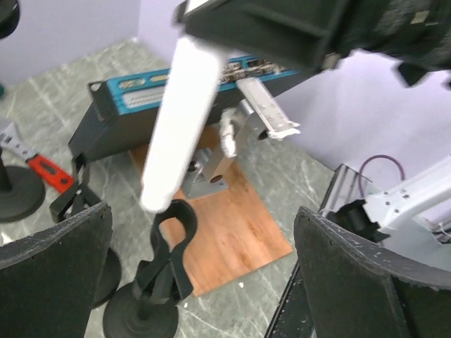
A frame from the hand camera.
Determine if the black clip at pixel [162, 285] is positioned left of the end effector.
Yes

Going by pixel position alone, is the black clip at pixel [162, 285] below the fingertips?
Yes

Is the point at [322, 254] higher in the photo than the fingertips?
No

